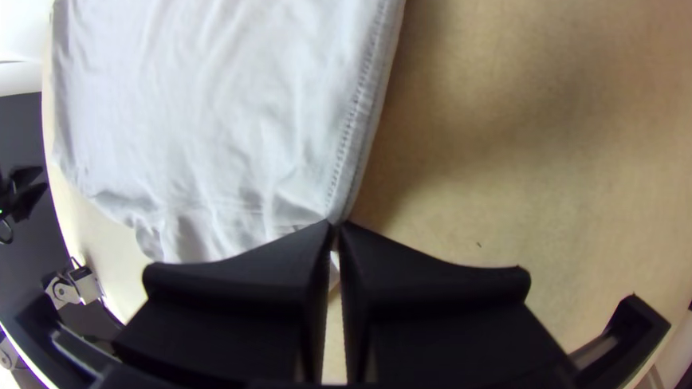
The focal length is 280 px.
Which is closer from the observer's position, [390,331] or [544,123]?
[390,331]

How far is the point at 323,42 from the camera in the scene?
0.383 ft

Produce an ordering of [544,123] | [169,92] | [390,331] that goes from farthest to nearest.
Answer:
[169,92]
[544,123]
[390,331]

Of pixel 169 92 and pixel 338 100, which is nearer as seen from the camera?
pixel 338 100

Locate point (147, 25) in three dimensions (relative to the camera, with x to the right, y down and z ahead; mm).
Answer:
(-164, -132, 148)

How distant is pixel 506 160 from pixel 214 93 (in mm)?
164

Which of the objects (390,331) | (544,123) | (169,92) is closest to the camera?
(390,331)

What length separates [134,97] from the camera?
17.2 centimetres

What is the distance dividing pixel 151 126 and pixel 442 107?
0.678 ft

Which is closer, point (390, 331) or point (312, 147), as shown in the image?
point (390, 331)

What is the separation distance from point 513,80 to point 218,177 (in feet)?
0.565

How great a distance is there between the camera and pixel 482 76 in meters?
0.102

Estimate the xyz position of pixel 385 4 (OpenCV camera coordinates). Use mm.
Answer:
(18, -82, 97)

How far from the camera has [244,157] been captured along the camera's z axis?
15.0 cm

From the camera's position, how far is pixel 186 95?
0.152m

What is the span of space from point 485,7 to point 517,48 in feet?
0.077

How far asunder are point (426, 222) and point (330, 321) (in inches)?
3.65

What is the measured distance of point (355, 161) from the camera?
12.0 cm

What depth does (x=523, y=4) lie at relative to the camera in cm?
8.3

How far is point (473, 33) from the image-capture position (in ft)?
0.316

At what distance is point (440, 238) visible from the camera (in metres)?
0.130

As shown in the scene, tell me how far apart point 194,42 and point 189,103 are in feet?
0.136

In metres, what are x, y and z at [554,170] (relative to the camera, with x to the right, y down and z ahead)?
(0.100, -0.007, 0.103)
